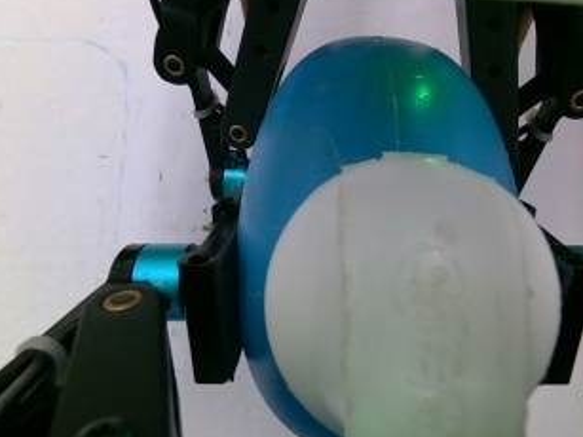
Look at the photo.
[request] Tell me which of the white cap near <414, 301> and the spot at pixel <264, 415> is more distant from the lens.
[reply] the spot at pixel <264, 415>
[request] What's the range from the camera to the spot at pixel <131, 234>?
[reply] 27.0 centimeters
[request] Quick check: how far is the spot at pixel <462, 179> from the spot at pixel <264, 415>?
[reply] 23.6 centimeters
